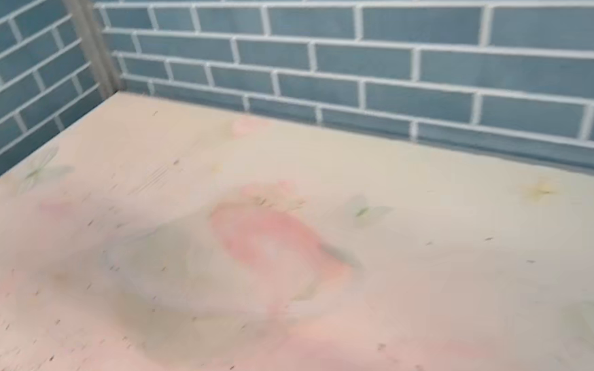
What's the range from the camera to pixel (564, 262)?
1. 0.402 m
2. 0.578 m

1. 0.402 m

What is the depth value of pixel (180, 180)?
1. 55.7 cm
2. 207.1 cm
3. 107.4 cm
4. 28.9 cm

1. 55.7 cm

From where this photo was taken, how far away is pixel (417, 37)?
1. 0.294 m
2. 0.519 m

2. 0.519 m

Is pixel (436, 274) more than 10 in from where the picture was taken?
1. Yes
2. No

1. Yes

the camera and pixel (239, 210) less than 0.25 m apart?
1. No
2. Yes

1. No

